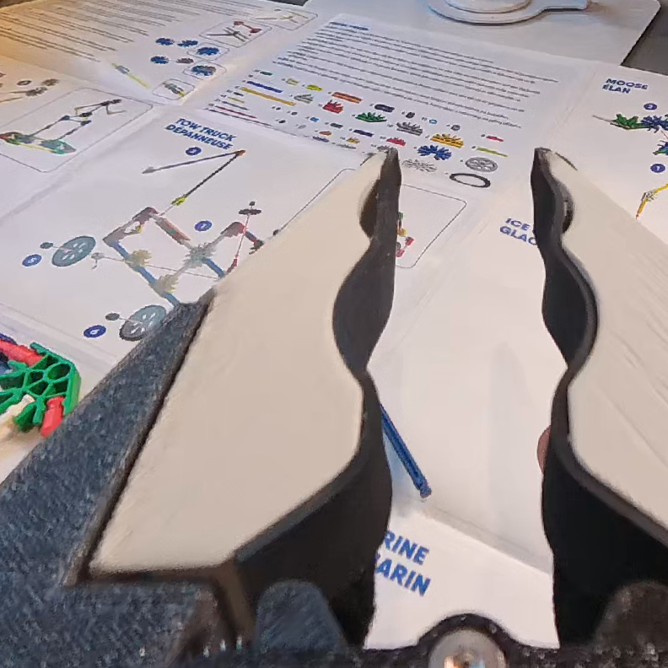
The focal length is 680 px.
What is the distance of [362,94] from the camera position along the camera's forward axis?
37.0cm

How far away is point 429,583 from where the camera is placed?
18.7cm

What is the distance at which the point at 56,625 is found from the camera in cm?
6.9

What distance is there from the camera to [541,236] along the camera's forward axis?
12.4cm

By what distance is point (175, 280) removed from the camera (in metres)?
0.28

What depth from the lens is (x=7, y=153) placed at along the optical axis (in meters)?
0.35

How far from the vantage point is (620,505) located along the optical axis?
0.219ft

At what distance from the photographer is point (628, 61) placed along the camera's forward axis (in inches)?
14.82

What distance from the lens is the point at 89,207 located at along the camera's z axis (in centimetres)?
32.0
